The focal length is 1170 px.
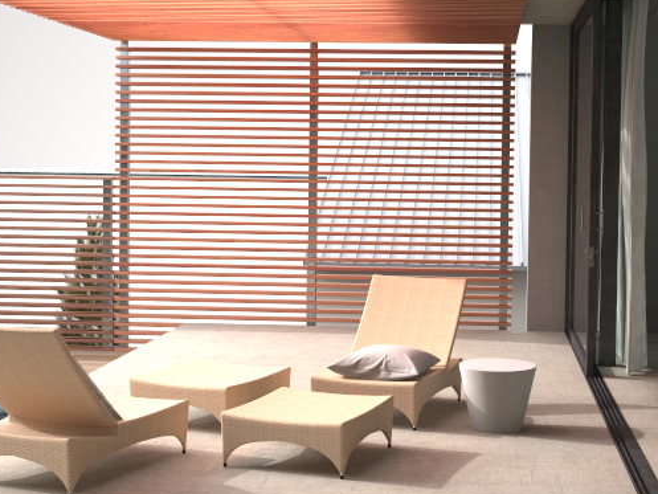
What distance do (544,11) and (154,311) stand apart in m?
8.18

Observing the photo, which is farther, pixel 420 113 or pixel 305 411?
pixel 420 113

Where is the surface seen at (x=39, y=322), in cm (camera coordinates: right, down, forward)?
(-289, 75, 1203)

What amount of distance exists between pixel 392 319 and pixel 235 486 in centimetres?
241

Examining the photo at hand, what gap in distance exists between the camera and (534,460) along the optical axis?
21.0 feet

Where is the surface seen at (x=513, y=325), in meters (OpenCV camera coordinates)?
(2.29, 0.97, 14.44)

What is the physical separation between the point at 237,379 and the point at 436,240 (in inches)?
304

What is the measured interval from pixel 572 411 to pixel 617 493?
75.6 inches

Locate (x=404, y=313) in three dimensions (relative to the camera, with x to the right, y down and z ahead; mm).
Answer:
(523, 454, 8064)

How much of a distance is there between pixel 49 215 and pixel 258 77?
882 centimetres

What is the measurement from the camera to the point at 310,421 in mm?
6097

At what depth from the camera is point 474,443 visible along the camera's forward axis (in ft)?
22.3

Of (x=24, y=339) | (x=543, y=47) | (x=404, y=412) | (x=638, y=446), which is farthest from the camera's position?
(x=543, y=47)

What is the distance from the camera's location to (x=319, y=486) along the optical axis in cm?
592

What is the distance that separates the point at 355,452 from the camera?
6.61 m

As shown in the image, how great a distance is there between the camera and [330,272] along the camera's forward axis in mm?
14708

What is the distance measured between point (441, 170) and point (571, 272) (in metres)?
6.12

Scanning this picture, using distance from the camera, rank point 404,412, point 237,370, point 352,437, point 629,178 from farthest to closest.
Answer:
point 629,178, point 237,370, point 404,412, point 352,437

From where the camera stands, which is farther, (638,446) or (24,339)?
(638,446)

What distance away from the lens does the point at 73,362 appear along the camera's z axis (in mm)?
5704

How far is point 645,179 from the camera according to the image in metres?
8.81

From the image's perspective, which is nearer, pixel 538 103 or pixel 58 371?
pixel 58 371

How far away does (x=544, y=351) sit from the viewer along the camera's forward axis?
10.1 m
